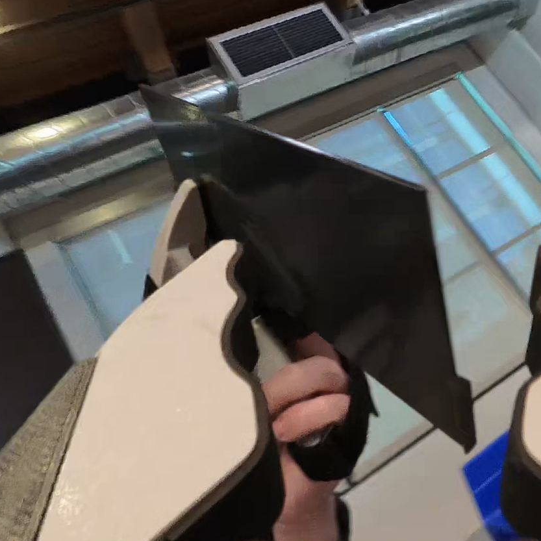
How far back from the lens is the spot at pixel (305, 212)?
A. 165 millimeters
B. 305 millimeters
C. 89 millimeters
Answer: A
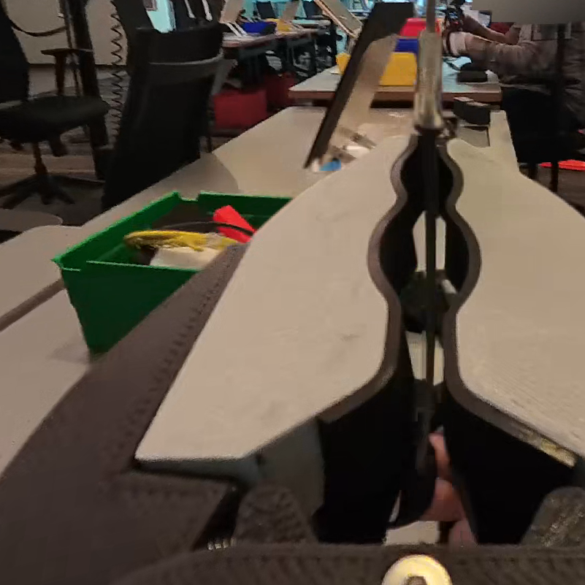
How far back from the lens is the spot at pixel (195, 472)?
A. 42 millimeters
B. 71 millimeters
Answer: B
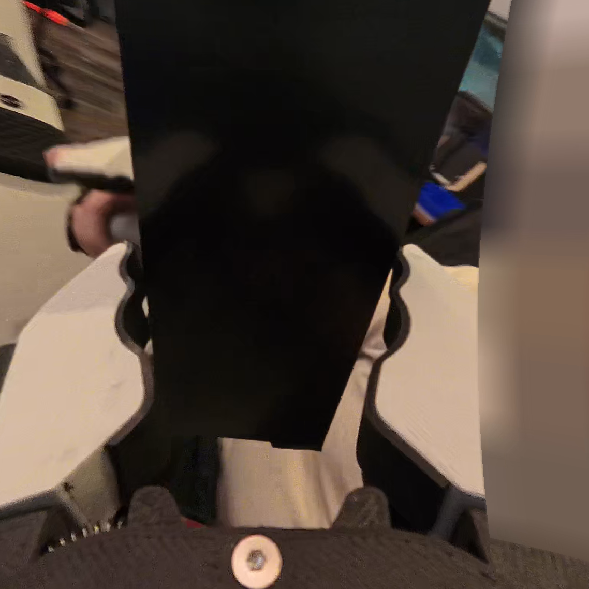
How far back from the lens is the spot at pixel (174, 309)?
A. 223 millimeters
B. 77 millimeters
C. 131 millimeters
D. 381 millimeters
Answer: C
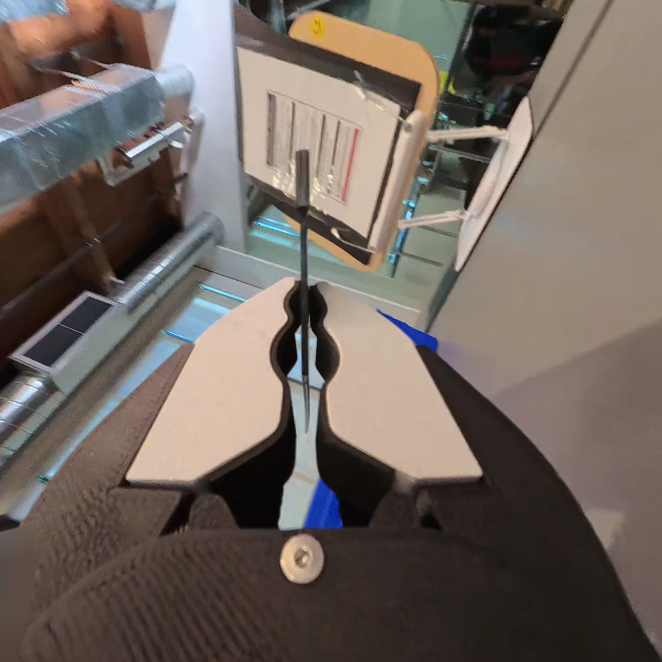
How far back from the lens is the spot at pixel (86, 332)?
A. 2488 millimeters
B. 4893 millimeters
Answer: A
